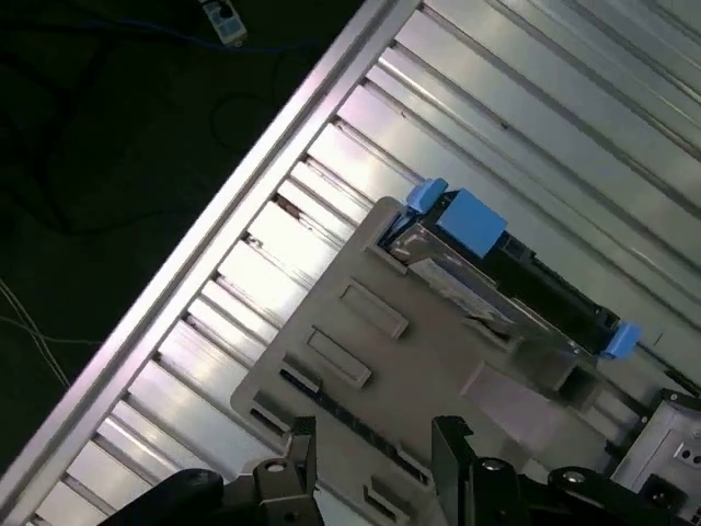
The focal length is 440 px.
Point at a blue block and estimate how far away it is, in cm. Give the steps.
Position in the image: (468, 219)
Endpoints: (449, 205), (496, 242)
Apparent span = √((496 - 449)² + (242 - 205)²) = 60 px
Real span ≈ 2.6 cm
Depth = focal length × real span / apparent span = 440 × 2.6 / 60 = 19.1 cm
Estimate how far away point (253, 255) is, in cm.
35.0
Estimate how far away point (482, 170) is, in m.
0.36
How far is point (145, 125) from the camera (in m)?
1.18
